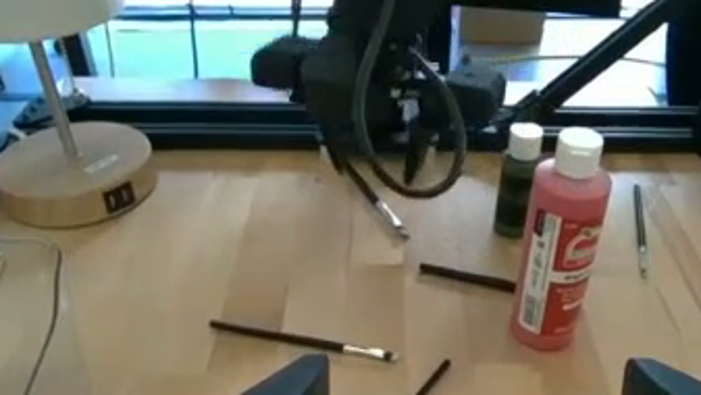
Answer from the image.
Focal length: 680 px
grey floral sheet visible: N.
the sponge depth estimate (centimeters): Can't see any sponge.
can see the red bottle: Y.
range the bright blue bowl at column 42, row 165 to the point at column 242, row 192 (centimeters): Not in this picture.
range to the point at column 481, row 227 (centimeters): 60.6
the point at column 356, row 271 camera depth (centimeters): 55.9
